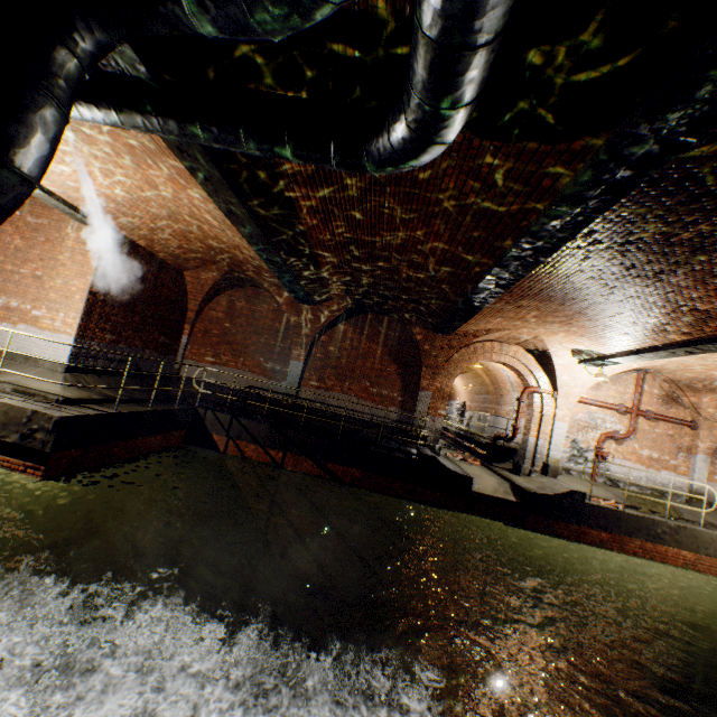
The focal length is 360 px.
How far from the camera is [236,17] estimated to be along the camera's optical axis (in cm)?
213

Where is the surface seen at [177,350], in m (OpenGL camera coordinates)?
(-7.01, 0.33, -13.90)

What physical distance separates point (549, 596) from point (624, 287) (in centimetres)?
921

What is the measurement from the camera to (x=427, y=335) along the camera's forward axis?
12867mm

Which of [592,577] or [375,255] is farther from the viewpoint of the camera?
[592,577]

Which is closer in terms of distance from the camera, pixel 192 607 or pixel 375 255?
pixel 375 255

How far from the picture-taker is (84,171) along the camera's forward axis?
23.6 feet

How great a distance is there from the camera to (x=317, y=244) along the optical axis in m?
8.00

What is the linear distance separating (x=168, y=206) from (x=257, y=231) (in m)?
2.71

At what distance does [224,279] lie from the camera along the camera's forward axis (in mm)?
13203

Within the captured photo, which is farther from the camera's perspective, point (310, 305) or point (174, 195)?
point (310, 305)

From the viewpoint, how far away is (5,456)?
6656 millimetres

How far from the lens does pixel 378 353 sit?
13.8 meters

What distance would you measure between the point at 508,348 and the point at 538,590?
780 cm

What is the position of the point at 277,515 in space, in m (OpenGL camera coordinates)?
(-2.54, -4.92, -11.20)

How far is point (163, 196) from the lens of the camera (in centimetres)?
765

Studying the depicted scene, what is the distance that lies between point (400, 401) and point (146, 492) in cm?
858

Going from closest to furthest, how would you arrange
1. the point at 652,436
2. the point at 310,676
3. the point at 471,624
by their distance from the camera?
1. the point at 310,676
2. the point at 471,624
3. the point at 652,436

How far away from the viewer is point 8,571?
6438 millimetres

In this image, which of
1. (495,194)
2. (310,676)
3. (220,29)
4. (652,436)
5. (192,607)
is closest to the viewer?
(220,29)

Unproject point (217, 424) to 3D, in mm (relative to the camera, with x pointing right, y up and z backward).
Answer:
(-4510, -2102, -11500)

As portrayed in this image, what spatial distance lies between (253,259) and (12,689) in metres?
9.78

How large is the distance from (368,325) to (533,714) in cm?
1192
